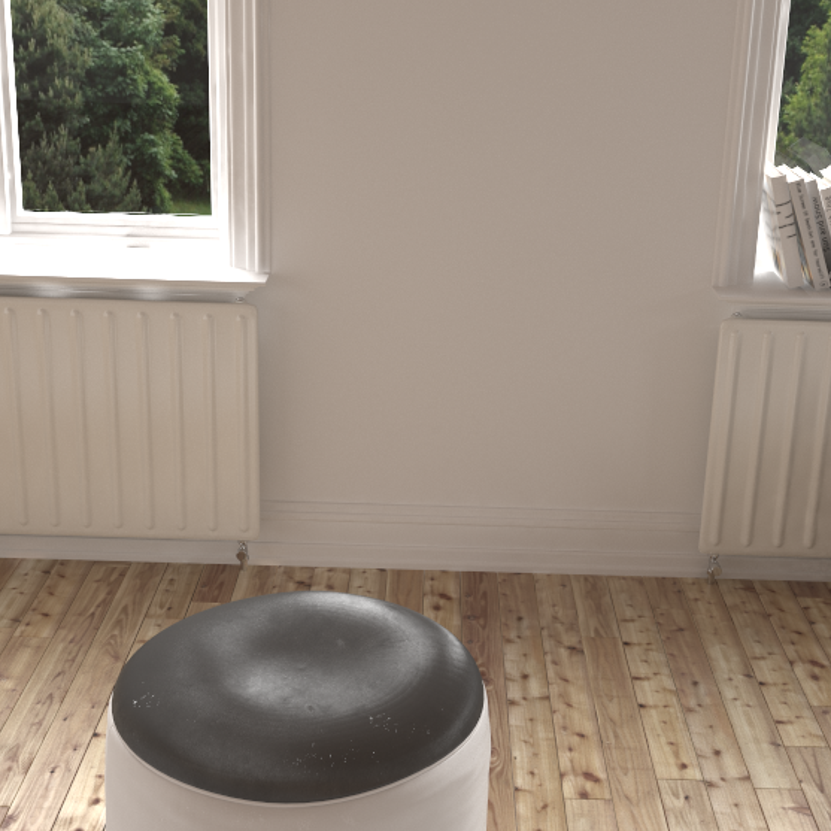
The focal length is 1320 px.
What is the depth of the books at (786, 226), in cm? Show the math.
Endpoints: (768, 165), (793, 288)
Physical size ~ 26.5 cm
Size in pixels = sqrt((793 - 768)**2 + (288 - 165)**2) = 126 px
Depth = focal length * physical size / size in pixels = 1320 * 26.5 / 126 = 277.6 cm
